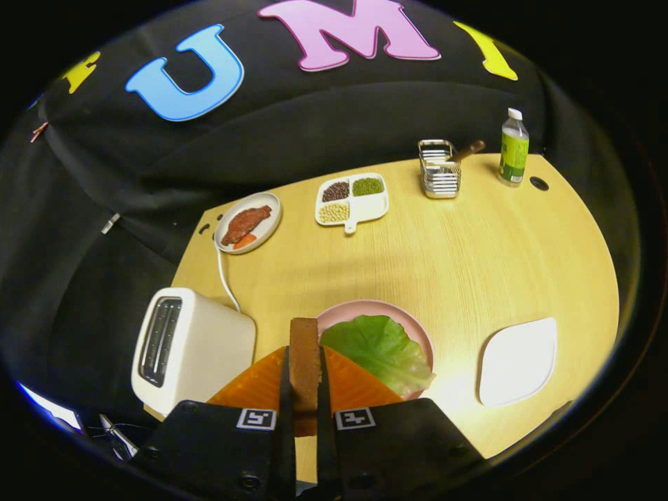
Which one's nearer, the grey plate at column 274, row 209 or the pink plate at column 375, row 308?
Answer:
The pink plate
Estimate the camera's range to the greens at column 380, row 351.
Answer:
Roughly 26 cm
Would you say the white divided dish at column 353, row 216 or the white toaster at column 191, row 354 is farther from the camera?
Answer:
The white divided dish
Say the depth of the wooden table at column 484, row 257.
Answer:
Roughly 32 cm
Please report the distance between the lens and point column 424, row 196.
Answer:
Roughly 44 cm
